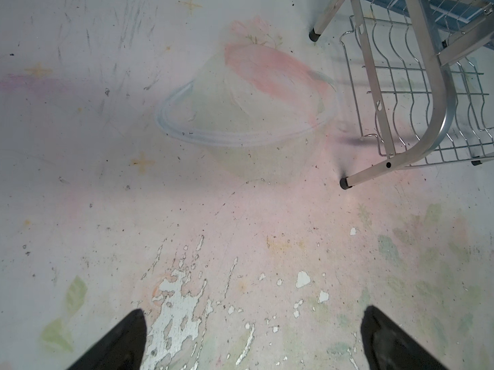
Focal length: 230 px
Across and up/down, how far is the dish rack at (445, 113) from where the TCP is pointing?

Shift it 0.163 meters to the right and 0.050 meters up.

Looking down the gripper's axis, how far ahead of the tips is the dish rack at (445, 113)?

0.135 meters along the approach axis.

